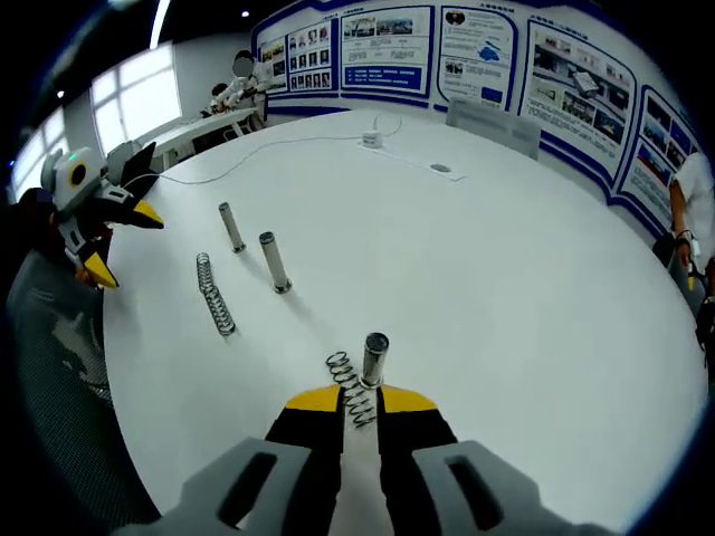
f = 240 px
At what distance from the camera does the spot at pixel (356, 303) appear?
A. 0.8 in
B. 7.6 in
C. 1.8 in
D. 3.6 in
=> B
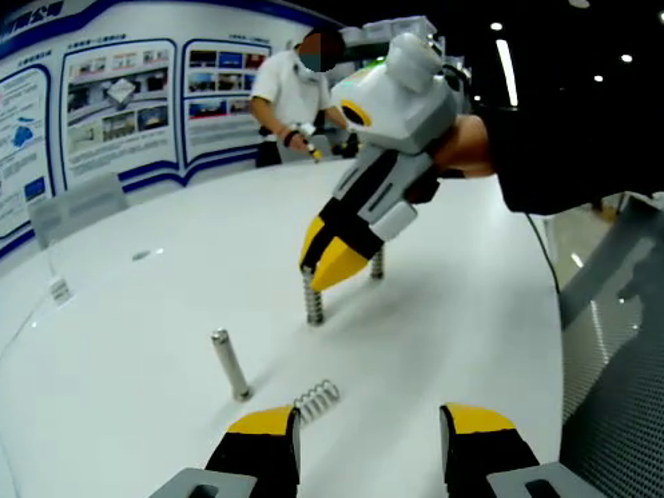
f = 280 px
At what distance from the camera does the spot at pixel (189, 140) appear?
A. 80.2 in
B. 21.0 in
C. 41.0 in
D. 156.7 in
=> A
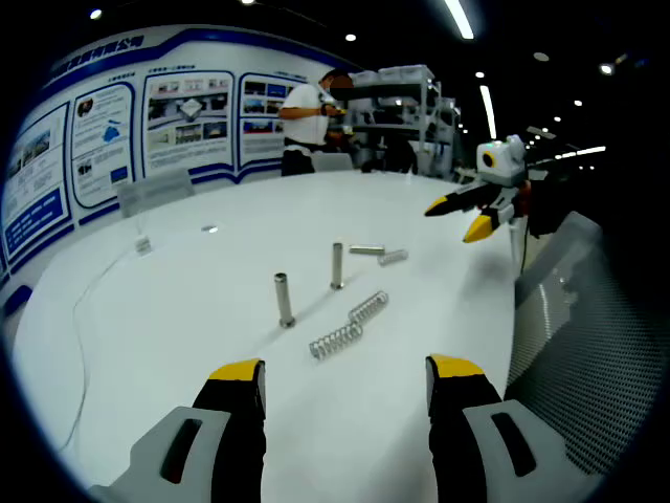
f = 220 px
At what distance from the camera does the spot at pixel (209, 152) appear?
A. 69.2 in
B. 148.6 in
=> A
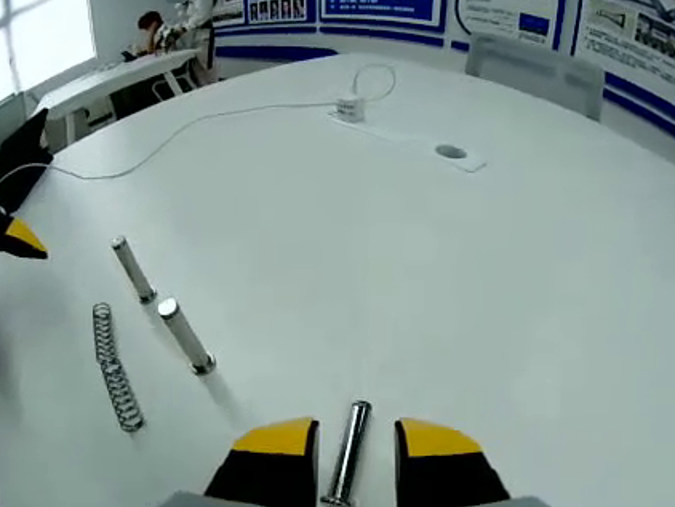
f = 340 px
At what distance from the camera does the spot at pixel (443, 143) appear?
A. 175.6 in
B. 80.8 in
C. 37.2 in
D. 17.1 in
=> D
